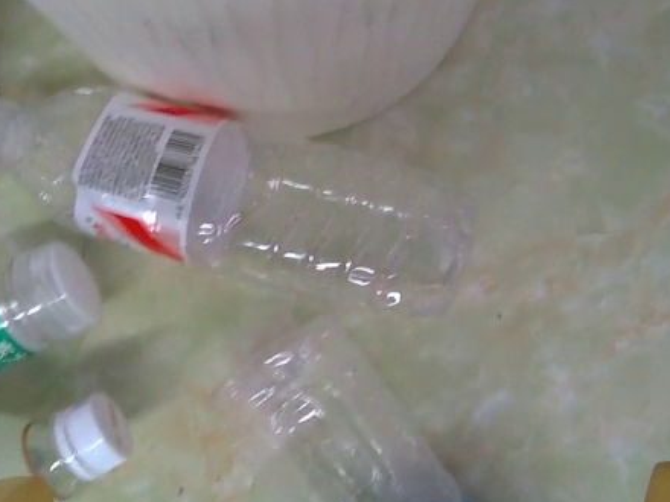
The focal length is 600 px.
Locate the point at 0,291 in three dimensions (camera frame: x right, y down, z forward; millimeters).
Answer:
(-134, 16, 237)

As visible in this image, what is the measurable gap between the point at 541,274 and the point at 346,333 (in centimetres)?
9.6

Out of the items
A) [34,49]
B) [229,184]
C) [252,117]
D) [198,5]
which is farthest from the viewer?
[34,49]

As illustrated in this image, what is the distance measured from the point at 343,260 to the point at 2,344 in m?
0.14

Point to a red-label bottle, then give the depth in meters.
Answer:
(159, 184), 0.225 meters

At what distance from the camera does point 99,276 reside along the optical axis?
0.28 m

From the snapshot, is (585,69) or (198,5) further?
(585,69)

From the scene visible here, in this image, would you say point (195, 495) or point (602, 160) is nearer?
point (195, 495)

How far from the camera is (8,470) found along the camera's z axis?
0.21m

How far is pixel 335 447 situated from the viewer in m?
0.26

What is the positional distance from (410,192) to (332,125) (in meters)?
0.07

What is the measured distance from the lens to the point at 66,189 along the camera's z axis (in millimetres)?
236

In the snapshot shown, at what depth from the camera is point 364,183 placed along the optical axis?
0.23 m

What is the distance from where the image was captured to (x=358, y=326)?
0.28 meters

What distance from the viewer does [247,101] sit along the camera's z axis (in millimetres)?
242

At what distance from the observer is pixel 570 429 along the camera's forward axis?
0.26 meters

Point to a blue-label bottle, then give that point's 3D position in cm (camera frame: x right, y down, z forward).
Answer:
(370, 487), at (1.5, 9.8, 24.3)

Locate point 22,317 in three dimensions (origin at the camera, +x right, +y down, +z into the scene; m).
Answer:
(-0.125, 0.026, 0.235)

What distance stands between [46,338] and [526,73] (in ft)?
0.83
